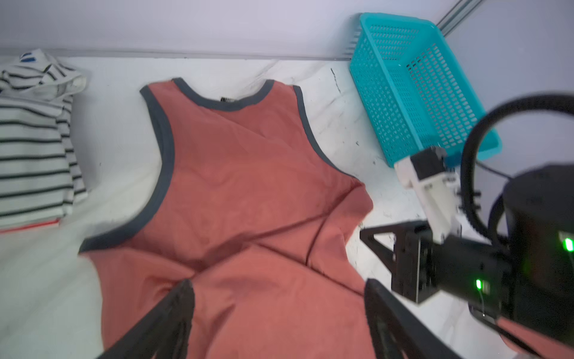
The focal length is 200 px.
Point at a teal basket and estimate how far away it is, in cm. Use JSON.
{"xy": [423, 106], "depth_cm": 57.2}
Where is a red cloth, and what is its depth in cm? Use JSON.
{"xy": [256, 220], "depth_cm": 33.8}
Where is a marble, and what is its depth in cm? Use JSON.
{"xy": [50, 297], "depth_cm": 24.0}
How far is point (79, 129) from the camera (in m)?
0.304
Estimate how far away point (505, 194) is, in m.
0.158
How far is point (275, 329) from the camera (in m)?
0.297
